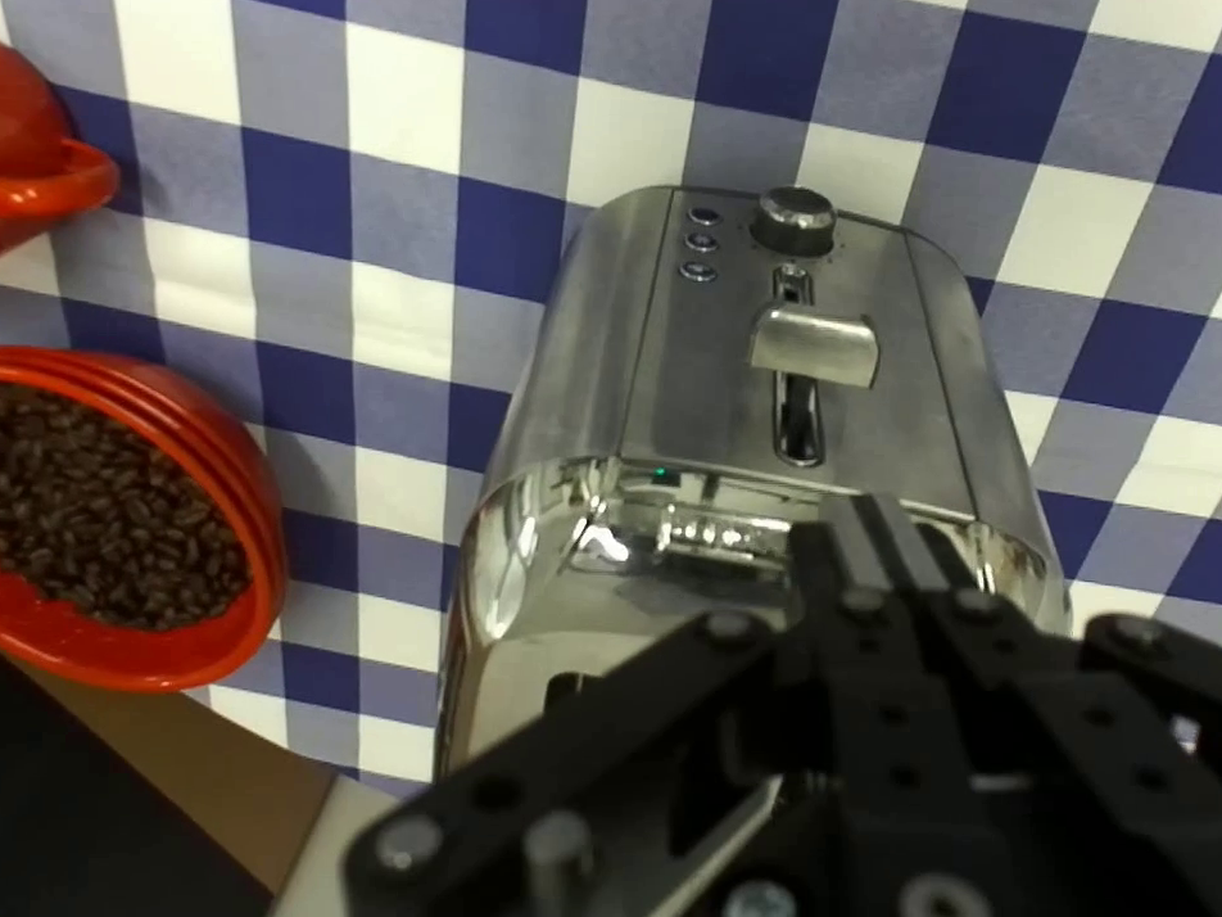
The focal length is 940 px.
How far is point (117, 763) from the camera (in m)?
0.81
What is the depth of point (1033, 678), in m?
0.10
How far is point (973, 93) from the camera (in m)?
0.32
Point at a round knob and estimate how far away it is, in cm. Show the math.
Position in the image: (795, 222)
Opposite edges: (756, 214), (834, 229)
Apparent span = √((834 − 756)² + (229 − 214)²) = 79 px
Actual span ≈ 2.4 cm
Distance from the camera = focal length × actual span ÷ apparent span = 940 × 2.4 ÷ 79 = 28.6 cm
